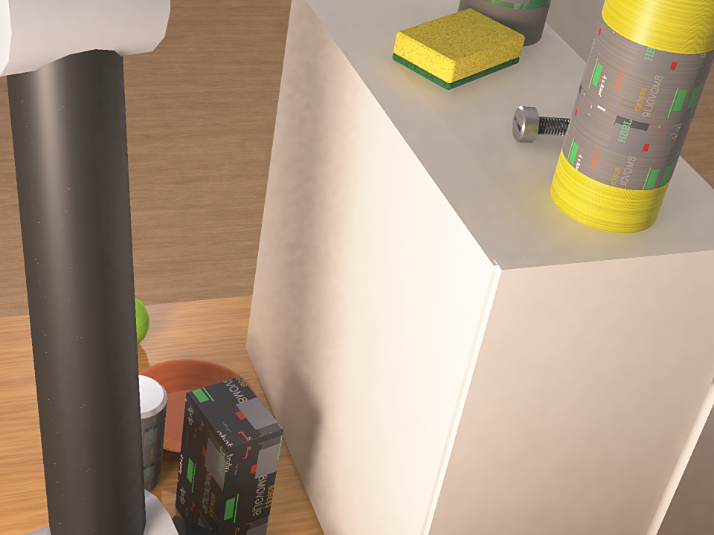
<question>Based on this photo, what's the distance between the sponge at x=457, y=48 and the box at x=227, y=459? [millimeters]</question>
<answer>438 millimeters</answer>
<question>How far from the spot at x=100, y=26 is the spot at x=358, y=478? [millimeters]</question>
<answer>553 millimeters</answer>
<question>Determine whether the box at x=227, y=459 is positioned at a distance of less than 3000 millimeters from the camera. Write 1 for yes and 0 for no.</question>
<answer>1</answer>
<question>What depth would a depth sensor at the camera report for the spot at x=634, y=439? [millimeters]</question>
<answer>1070 millimeters</answer>
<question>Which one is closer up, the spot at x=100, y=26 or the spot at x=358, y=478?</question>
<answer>the spot at x=100, y=26</answer>
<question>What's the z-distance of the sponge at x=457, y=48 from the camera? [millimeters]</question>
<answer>1111 millimeters</answer>
